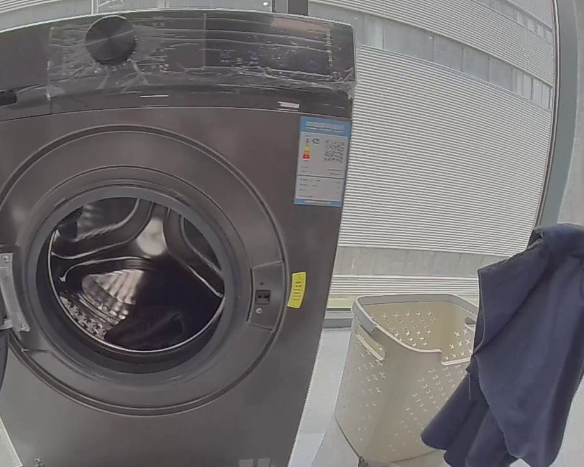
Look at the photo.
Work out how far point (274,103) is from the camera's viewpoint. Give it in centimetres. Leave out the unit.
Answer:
40
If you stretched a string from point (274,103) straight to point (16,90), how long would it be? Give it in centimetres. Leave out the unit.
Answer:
31
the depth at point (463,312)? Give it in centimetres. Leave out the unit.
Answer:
90
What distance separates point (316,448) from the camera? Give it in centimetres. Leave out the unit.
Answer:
72
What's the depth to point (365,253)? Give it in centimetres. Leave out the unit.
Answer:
143
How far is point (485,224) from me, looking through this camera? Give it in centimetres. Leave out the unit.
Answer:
159
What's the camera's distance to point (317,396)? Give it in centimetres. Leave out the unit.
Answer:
93
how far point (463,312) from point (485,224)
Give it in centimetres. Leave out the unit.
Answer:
88
